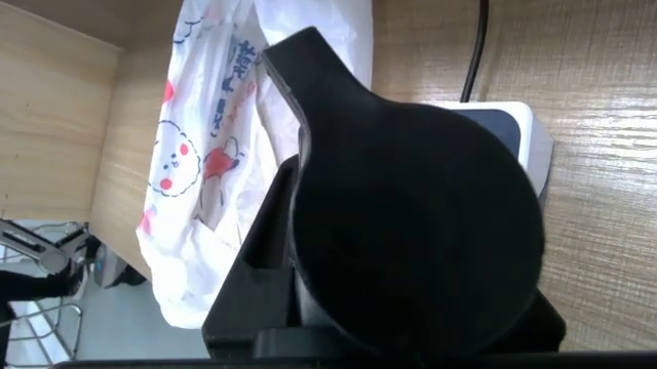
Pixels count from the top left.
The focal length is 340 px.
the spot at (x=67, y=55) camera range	542 millimeters
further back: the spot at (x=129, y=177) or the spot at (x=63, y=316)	the spot at (x=63, y=316)
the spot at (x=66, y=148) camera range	566 millimeters
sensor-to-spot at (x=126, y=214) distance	504 millimeters
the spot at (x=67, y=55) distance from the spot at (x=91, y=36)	50 millimeters
